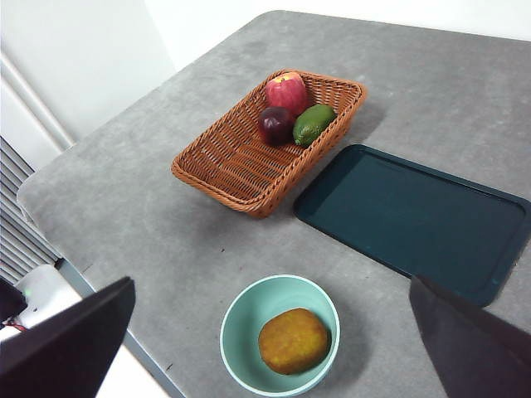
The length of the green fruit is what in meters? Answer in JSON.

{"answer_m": 0.074}

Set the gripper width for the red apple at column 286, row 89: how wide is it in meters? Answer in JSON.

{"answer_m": 0.064}

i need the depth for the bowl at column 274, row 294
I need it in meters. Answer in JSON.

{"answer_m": 0.425}

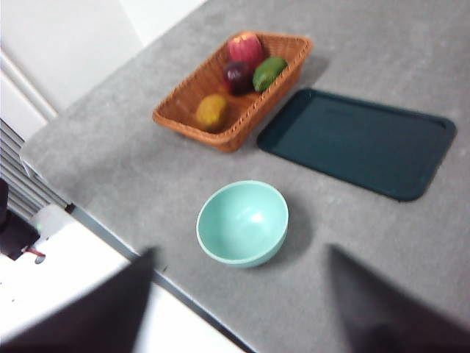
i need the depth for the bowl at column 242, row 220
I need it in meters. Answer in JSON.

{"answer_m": 0.464}

